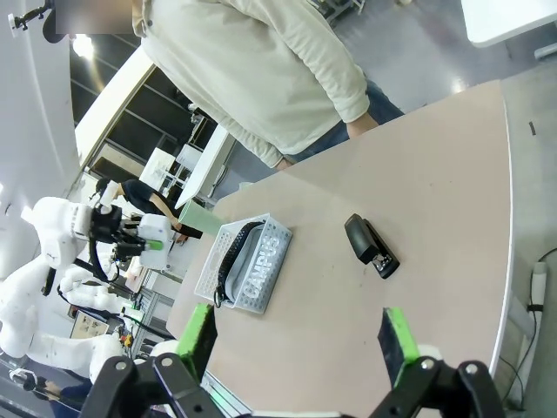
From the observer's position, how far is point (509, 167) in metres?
0.32

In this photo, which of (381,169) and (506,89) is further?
(506,89)

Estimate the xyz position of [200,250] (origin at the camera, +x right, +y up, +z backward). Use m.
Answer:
(-0.320, -0.143, -1.255)

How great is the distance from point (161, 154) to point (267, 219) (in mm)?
5075

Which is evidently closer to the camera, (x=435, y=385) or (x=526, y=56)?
(x=435, y=385)

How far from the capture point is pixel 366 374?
365 millimetres

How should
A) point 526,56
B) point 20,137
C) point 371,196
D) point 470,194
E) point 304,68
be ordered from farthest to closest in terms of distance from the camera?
1. point 20,137
2. point 526,56
3. point 304,68
4. point 371,196
5. point 470,194

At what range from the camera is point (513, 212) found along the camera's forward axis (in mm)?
298

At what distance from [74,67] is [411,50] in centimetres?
535.7

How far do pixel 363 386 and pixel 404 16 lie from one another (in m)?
3.16

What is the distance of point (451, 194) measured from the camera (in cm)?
38.8

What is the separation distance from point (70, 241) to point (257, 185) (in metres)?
0.61

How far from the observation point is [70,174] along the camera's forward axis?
492.9 centimetres

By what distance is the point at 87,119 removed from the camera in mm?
5233

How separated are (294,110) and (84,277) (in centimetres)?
224.3

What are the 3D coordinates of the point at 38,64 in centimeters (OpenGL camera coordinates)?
(-218.1, 137.1, -201.3)

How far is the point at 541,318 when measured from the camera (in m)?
0.74

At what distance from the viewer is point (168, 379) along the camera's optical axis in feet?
0.27

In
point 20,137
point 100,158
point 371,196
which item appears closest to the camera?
point 371,196

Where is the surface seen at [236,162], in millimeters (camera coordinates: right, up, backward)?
(-604, 745, -4390)

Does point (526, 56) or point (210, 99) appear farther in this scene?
point (526, 56)

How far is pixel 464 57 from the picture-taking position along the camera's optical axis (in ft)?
5.13

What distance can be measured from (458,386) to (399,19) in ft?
10.73
